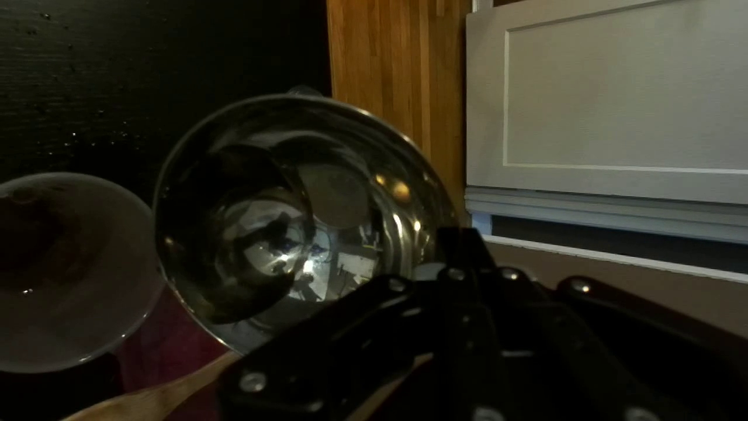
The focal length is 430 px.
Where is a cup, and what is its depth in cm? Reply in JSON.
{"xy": [70, 275], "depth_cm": 29.5}
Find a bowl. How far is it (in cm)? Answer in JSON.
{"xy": [251, 234], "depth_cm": 20.0}
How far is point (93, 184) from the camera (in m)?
0.218
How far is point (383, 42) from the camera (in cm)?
165.0
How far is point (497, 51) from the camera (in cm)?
184.5
